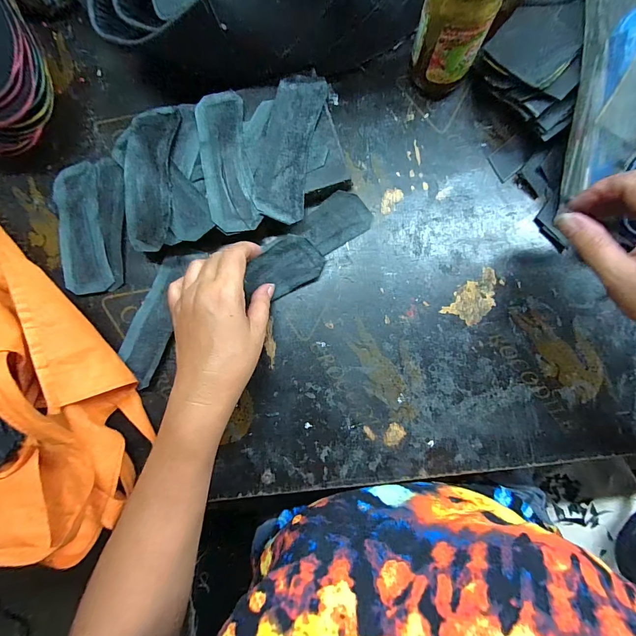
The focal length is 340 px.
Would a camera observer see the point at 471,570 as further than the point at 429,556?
No

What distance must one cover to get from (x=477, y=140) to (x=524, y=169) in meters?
0.057

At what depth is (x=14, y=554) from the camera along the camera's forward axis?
278 millimetres

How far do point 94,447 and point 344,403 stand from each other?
0.737 ft

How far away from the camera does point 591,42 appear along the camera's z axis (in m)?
0.293

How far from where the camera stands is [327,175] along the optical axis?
33.8 centimetres

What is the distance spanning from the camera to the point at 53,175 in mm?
376

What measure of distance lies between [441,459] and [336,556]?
0.137 m

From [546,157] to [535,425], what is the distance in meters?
0.264

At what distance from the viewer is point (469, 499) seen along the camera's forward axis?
300 mm

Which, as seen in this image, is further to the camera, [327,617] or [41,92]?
[41,92]

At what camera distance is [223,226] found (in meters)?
0.331

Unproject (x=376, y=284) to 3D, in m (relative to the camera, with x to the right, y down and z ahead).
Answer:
(0.060, -0.034, 0.345)

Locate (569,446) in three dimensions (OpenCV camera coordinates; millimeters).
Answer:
(235, 120, 317)

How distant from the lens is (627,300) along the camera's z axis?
0.245 m

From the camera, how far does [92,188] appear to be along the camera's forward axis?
0.370 metres

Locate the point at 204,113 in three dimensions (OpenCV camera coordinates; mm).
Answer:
(-116, -208, 346)

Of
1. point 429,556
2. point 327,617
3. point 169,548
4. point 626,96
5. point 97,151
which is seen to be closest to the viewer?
point 327,617

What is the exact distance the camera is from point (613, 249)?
24.7 centimetres

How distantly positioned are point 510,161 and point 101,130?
444 mm

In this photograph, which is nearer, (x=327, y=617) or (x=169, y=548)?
(x=327, y=617)

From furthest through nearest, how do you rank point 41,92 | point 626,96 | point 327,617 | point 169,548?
point 41,92, point 626,96, point 169,548, point 327,617

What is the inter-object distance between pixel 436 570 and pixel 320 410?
0.157m
